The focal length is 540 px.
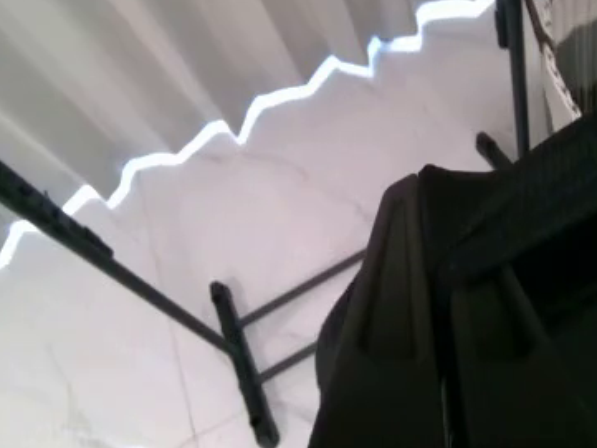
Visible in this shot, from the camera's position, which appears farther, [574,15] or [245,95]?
[245,95]

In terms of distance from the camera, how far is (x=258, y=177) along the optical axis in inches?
57.14

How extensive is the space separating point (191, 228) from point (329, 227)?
1.222 feet

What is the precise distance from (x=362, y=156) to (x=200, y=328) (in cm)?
60.6

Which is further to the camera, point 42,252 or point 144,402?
point 42,252

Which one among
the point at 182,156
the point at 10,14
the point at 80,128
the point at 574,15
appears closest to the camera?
the point at 574,15

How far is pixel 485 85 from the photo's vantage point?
1.36 m

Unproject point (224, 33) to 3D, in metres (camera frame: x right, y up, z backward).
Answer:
(-0.168, 0.449, -1.293)

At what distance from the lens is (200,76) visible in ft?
4.39

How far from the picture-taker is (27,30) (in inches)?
44.95

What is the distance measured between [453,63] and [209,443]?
1.11 m

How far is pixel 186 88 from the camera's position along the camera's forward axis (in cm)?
136.3

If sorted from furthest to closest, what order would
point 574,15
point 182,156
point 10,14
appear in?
1. point 182,156
2. point 10,14
3. point 574,15

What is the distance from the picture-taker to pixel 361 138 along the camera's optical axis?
4.614ft

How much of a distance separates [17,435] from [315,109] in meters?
1.04

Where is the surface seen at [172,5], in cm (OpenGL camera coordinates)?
(-26.4, 47.1, -119.3)

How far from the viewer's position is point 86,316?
1.39 m

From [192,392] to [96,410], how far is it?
0.734ft

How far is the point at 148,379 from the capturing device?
4.088ft

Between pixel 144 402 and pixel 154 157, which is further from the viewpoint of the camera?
pixel 154 157

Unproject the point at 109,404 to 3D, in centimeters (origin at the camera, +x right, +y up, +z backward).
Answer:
(-39.6, -38.7, -124.4)

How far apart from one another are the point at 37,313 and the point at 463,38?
4.372 feet

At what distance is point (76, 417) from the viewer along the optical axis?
125.6 centimetres
